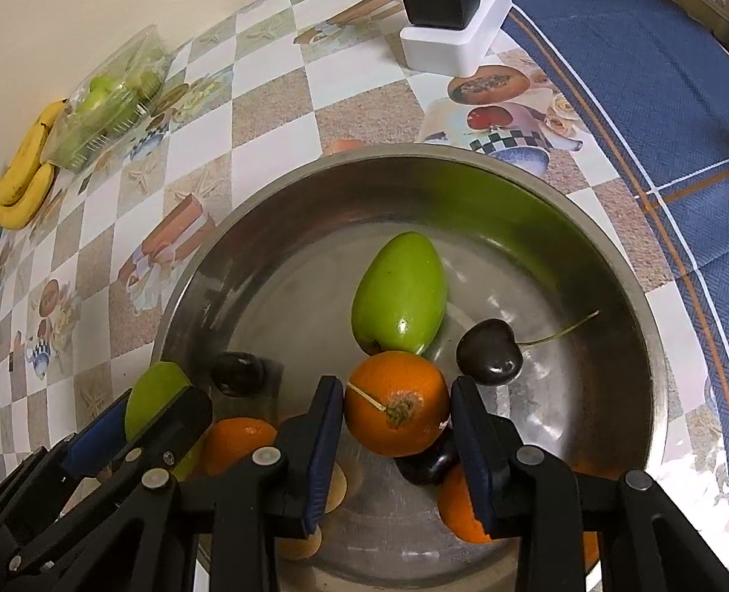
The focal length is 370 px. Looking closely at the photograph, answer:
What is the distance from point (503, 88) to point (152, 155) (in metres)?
0.294

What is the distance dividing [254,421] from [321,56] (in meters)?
0.265

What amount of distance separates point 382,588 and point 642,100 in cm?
31.7

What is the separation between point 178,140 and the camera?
27.4cm

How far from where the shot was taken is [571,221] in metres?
0.131

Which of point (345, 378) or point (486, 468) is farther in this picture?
point (345, 378)

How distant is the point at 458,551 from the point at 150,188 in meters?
0.330

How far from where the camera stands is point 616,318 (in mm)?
122

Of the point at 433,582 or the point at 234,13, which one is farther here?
the point at 234,13

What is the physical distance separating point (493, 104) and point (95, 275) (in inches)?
13.29

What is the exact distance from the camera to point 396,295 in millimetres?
142

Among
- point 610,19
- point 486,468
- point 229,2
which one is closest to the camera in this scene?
point 486,468

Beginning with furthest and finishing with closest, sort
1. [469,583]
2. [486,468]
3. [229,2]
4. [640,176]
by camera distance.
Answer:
[229,2] → [640,176] → [469,583] → [486,468]

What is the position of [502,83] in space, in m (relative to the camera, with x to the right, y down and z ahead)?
(0.085, -0.136, 0.196)

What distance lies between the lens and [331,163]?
0.564 ft

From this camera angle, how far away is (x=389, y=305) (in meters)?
0.141

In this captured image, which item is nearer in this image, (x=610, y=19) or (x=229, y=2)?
(x=610, y=19)

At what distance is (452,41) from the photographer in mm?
183

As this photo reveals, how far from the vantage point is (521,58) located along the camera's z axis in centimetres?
19.7

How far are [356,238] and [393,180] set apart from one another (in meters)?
0.036

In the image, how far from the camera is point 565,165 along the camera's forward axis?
0.169 m

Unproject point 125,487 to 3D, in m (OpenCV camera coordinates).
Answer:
(-0.071, 0.055, 0.081)

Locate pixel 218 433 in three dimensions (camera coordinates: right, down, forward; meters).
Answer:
(-0.067, 0.062, 0.151)
